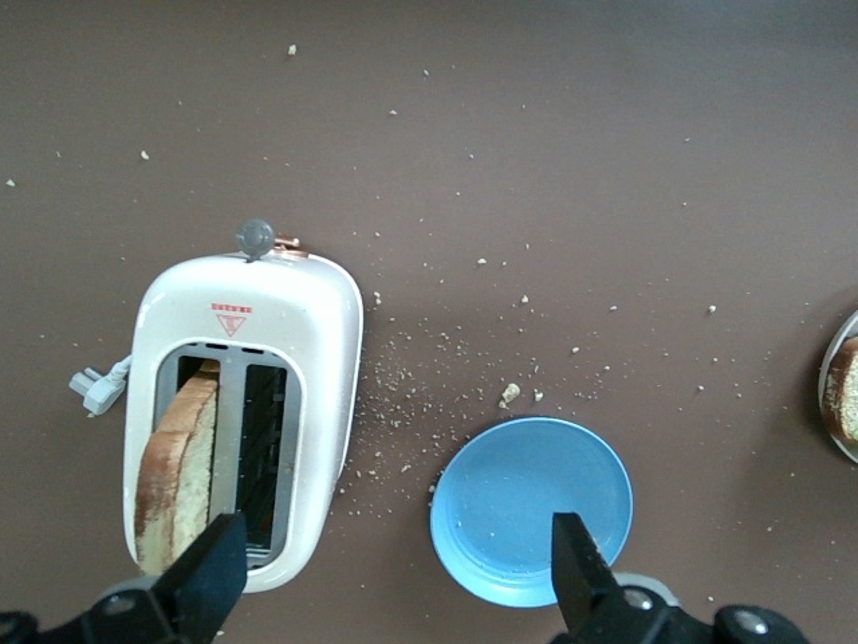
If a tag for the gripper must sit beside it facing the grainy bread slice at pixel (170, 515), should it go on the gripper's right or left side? Left
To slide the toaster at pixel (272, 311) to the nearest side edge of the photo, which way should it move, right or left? Left
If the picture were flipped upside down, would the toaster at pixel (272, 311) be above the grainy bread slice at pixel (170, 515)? No
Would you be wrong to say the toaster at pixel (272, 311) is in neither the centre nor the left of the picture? Yes
